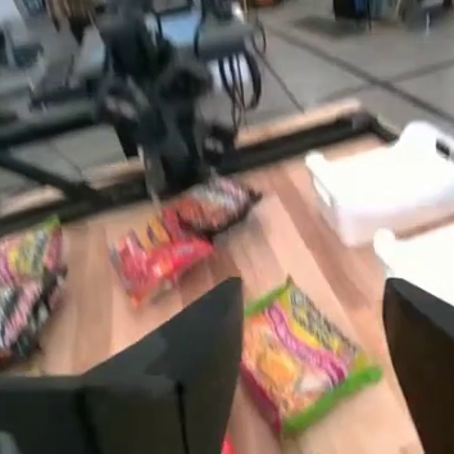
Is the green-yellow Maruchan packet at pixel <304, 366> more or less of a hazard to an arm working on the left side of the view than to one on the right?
less
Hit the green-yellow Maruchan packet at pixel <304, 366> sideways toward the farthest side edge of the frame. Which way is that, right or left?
left
